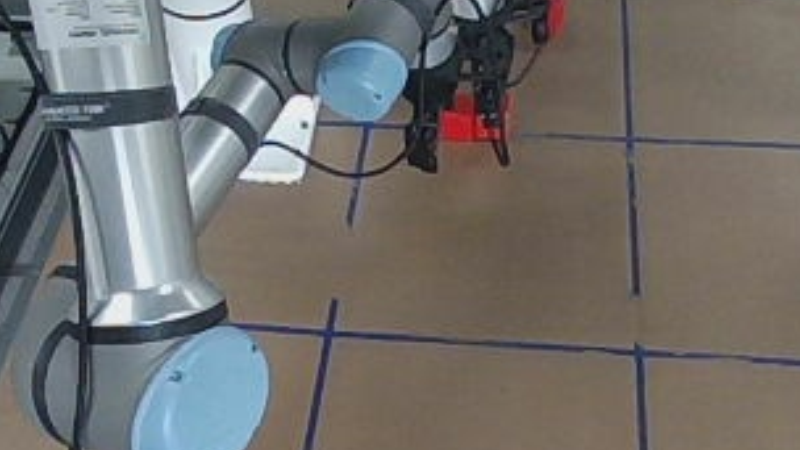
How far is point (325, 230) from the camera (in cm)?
135.5
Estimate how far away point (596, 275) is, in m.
1.310
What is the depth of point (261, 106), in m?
0.939
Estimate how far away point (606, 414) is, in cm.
118.5
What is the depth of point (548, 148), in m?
1.457
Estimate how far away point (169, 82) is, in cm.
67.0
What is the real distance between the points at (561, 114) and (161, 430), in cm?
99.6
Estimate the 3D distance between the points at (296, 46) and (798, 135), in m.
0.861
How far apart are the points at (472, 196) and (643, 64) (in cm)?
40.7
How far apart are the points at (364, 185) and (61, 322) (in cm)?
70.4
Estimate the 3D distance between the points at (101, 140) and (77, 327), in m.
0.135
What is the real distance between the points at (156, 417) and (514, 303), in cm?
67.4
